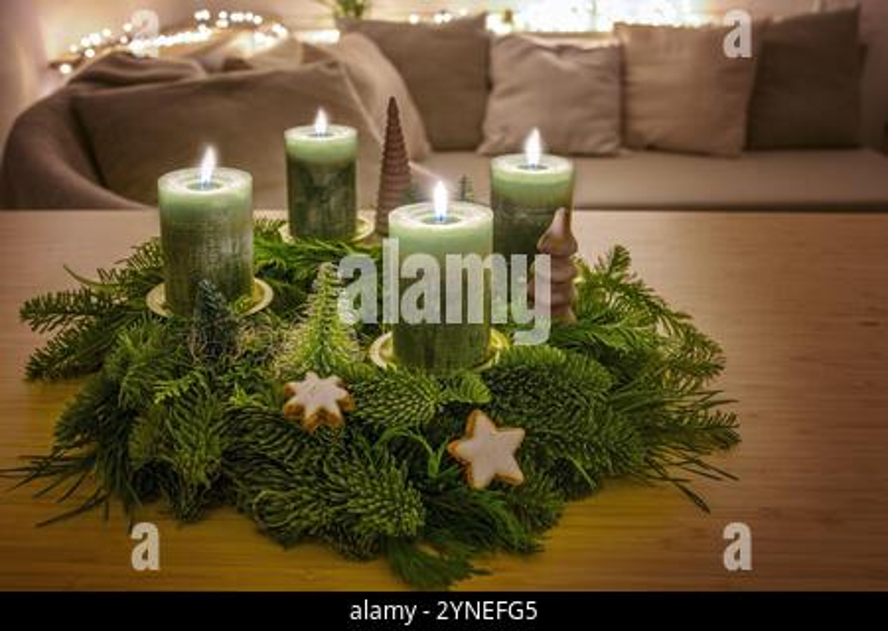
> Check whether the distance from the camera to the string of lights near (158, 40) is below 2.3 m. True or false?
False.
> hey which is further back, the sofa cushion near (223, 125) or the spot at (99, 474)
sofa cushion near (223, 125)
> the spot at (758, 70) vs the spot at (233, 436), which is further away
spot at (758, 70)
> how far away is the string of lights near (158, 40) from the sofa cushion near (223, 125)
I need it in metres. Digits only.
1.28
> Estimate the distance from the camera to the spot at (480, 263). I need it in metres. Digits only.
1.47
